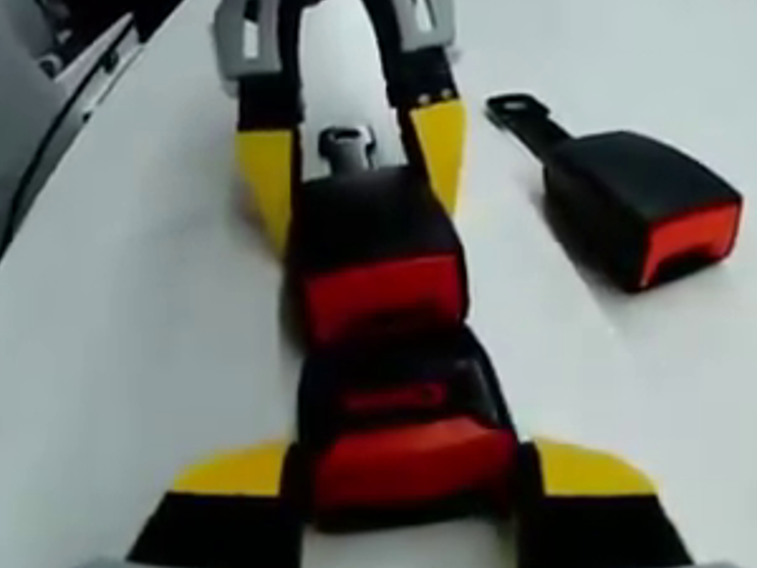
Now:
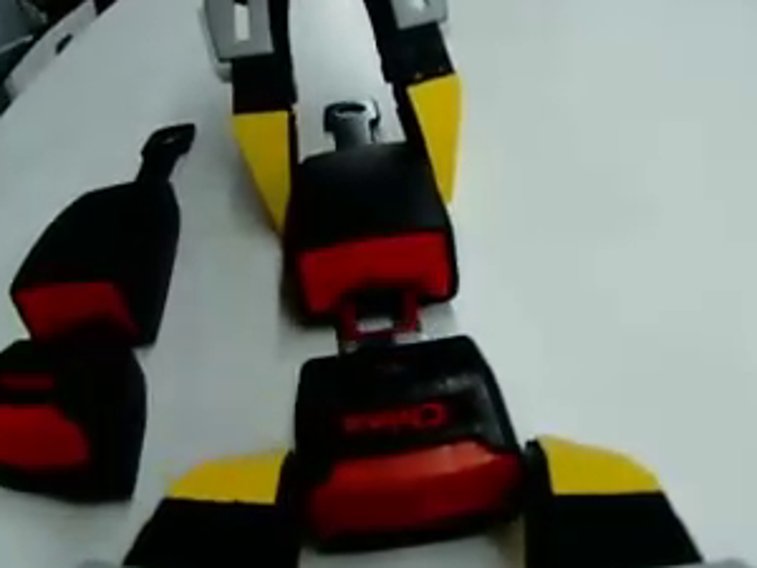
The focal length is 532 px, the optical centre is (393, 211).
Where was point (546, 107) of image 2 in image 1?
[694, 108]
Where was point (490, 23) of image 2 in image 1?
[601, 34]
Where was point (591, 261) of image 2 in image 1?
out of view
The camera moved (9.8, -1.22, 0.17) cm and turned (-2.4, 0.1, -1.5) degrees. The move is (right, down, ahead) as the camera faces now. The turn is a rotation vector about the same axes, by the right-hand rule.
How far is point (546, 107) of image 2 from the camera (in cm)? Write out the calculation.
Same point in image 1: (694, 108)
Lens distortion: too large to triangulate
Estimated depth ≈ 27.1 cm
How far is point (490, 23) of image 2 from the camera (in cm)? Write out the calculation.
Same point in image 1: (601, 34)
Lens distortion: too large to triangulate
Estimated depth ≈ 38.4 cm
